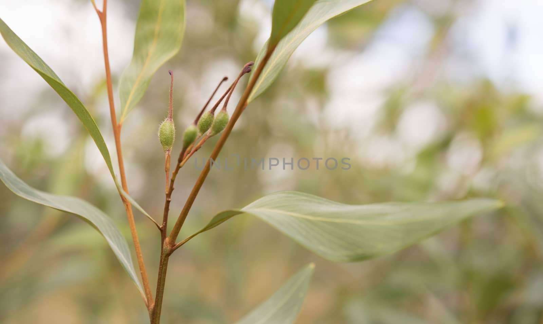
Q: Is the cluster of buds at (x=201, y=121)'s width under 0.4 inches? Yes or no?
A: no
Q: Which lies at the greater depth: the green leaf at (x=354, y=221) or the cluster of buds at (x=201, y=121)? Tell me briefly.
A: Farther: the cluster of buds
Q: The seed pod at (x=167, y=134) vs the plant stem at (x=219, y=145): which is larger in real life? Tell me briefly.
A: the plant stem
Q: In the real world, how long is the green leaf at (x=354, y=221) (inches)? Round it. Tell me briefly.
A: Roughly 3 inches.
